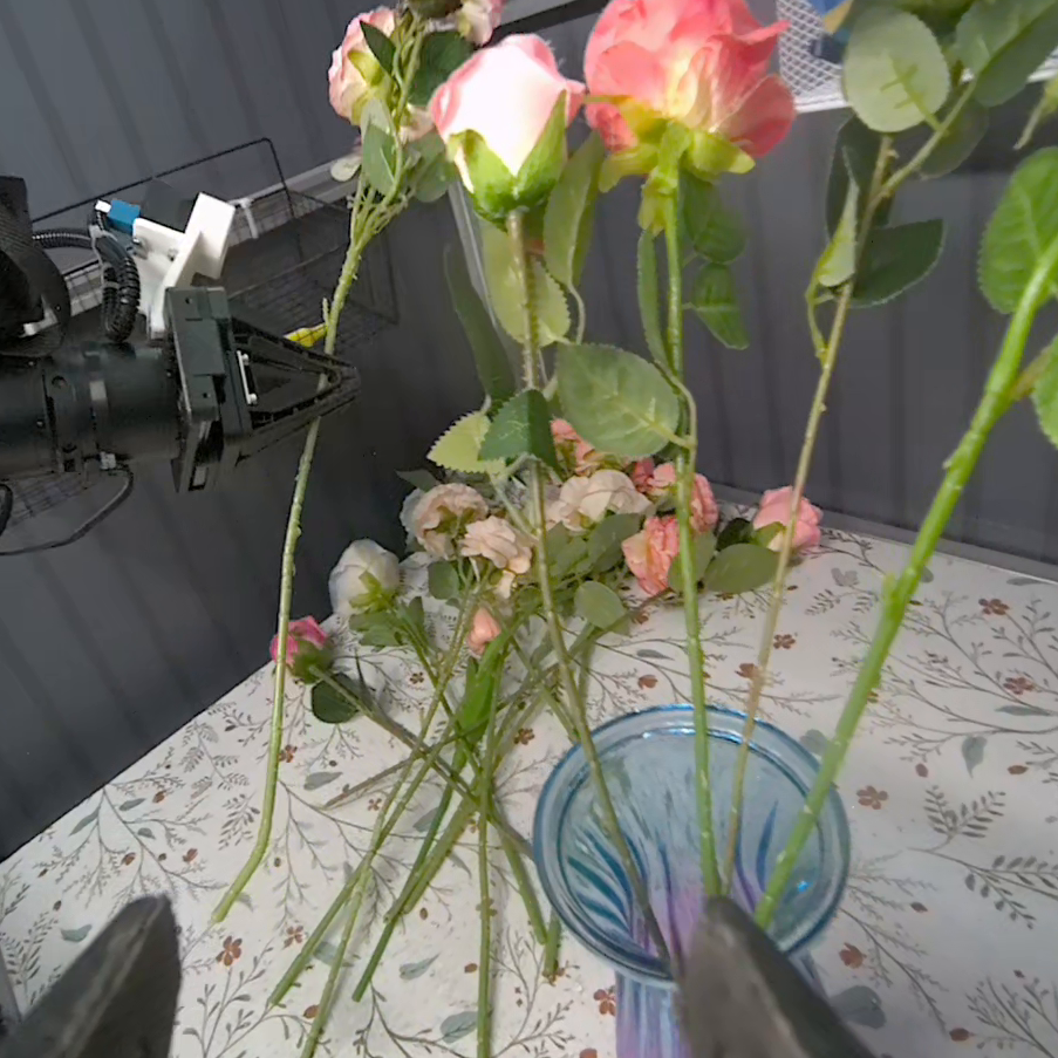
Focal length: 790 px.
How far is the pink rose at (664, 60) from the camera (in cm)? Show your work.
Real size ≈ 6.8 cm
Edges: (585, 57), (769, 66)
Size in the image = √((769 - 585)² + (66 - 57)²) = 184 px
Distance = focal length × real size / size in the image = 790 × 6.8 / 184 = 29.2 cm
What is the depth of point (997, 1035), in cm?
37.2
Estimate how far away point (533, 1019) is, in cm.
43.9
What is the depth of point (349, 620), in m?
0.79
